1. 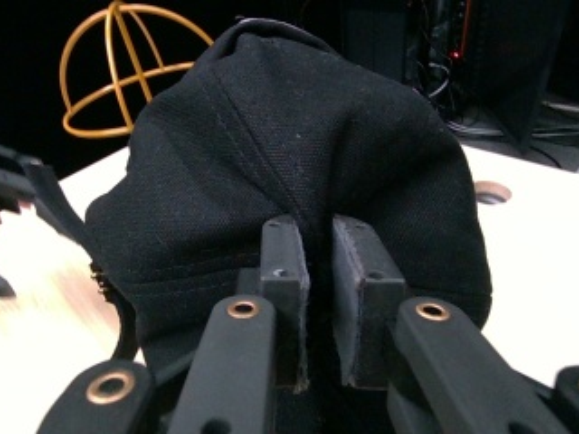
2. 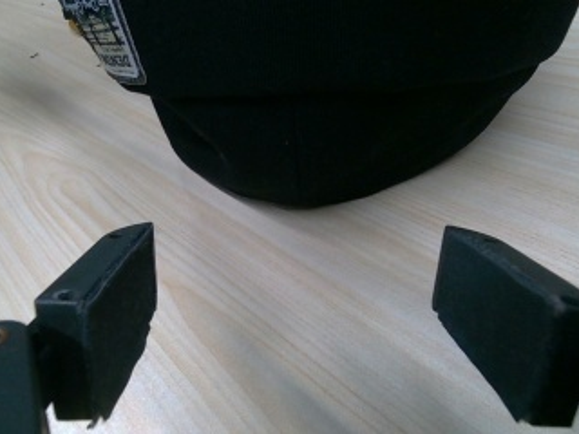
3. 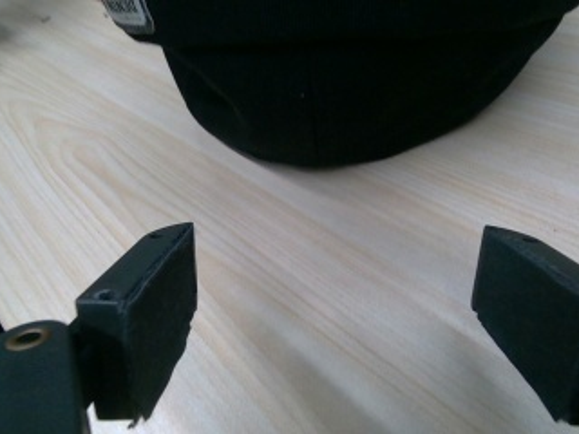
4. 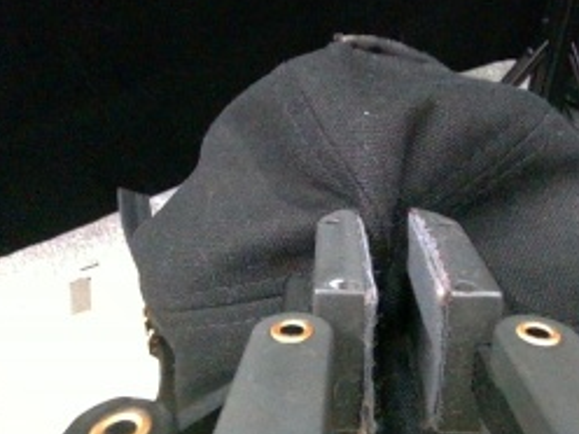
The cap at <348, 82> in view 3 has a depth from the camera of 12.3 cm.
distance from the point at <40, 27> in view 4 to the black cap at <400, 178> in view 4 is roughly 96.9 cm
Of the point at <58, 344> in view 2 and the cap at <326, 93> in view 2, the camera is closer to the point at <58, 344> in view 2.
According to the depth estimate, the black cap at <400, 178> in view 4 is 11.7 cm from the camera.
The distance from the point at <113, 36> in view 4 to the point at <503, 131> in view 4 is 96.7 cm.
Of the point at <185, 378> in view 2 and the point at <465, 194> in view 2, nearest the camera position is the point at <185, 378> in view 2.
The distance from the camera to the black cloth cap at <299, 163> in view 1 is 11.0 cm.
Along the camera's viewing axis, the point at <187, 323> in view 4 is 12.9 cm out.
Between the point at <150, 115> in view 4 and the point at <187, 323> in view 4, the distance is 104.1 cm.
